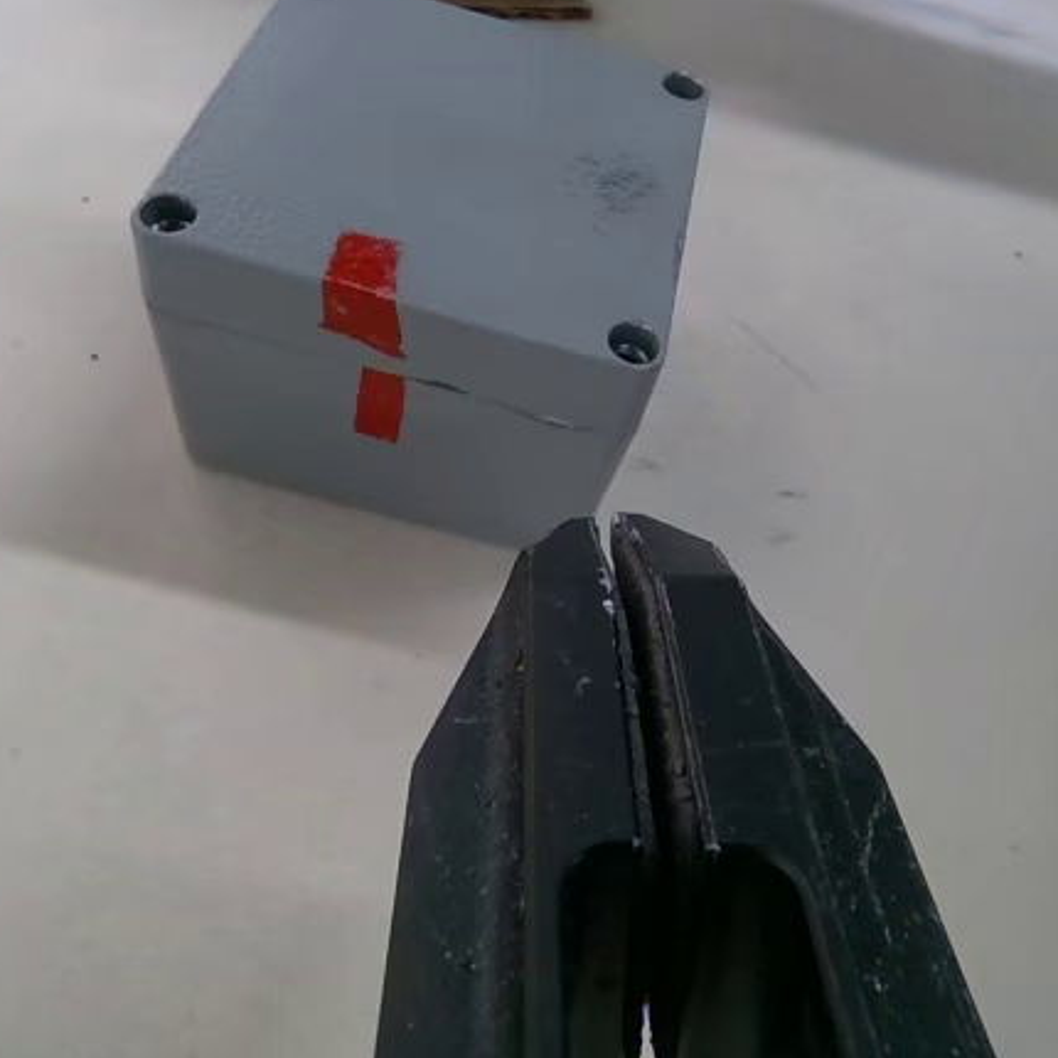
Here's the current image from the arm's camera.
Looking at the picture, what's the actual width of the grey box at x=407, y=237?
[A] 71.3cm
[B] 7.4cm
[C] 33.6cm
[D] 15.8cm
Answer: B
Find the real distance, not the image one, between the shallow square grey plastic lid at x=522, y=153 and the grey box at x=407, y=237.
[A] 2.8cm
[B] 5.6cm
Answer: A
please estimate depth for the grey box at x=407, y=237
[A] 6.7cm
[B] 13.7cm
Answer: B
